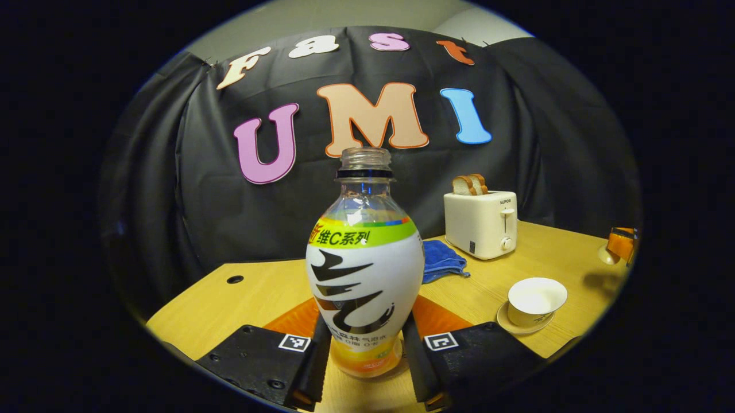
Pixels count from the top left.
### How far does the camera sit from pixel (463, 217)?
42.1 centimeters

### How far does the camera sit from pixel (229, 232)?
57.2 centimeters

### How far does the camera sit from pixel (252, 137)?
56.2 centimeters

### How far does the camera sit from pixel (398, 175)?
61.4 centimeters

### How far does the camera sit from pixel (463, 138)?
59.6 centimeters

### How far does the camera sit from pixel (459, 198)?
43.4 centimeters

